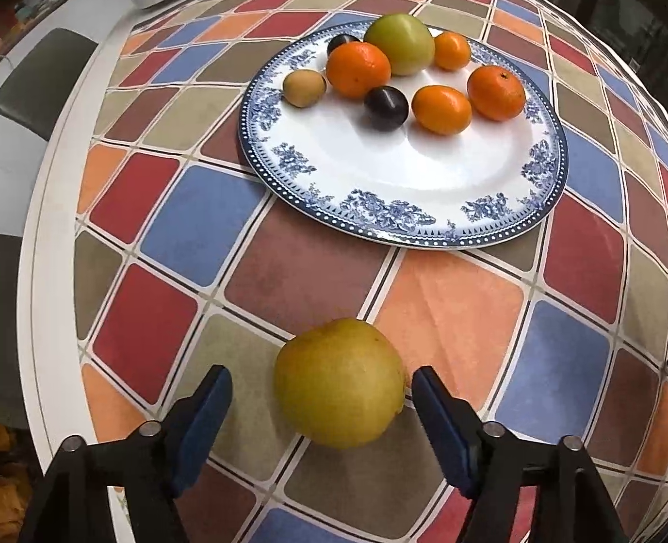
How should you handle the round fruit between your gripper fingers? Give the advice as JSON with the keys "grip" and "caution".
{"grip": "close both fingers gently around its sides", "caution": "avoid squeezing hard, as the fruit could bruise or roll away"}
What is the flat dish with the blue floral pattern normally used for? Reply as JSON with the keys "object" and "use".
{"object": "plate", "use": "holding or serving food"}
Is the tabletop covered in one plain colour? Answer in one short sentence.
No, it has a pattern of tiles in several colours.
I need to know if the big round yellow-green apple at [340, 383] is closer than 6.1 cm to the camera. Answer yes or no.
No.
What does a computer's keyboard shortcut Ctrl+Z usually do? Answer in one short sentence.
It usually undoes the last action.
